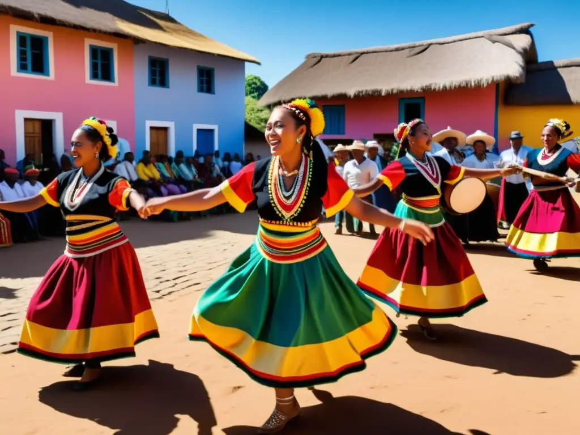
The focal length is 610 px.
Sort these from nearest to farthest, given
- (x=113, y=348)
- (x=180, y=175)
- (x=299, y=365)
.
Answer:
1. (x=299, y=365)
2. (x=113, y=348)
3. (x=180, y=175)

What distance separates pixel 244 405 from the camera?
13.1ft

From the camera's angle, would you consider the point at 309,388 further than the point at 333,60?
No

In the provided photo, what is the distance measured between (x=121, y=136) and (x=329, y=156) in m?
6.89

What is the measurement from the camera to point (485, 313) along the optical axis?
6.27 m

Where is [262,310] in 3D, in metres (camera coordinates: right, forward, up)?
(-0.16, 3.51, -0.54)

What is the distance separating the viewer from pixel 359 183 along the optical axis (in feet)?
39.5

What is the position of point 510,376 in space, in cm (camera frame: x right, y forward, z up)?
(164, 452, -118)

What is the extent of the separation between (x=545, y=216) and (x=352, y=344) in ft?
17.6

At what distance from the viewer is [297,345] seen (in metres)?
3.39

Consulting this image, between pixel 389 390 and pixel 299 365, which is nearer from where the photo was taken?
pixel 299 365

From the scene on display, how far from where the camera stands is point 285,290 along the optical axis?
11.6 feet

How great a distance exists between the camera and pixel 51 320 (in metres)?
4.16

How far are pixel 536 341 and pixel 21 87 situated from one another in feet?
48.6

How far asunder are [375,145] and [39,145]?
950 centimetres

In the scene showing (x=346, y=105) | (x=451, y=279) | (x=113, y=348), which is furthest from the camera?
(x=346, y=105)

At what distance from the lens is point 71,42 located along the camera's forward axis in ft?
56.6

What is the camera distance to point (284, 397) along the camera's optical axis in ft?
11.9

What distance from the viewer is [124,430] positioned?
3.62 m

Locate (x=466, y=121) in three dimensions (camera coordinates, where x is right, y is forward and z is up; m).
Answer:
(6.32, 21.72, 3.44)

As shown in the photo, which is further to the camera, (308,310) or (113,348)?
(113,348)

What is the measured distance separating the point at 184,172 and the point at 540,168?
11.3 meters

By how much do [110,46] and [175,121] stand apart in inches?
142
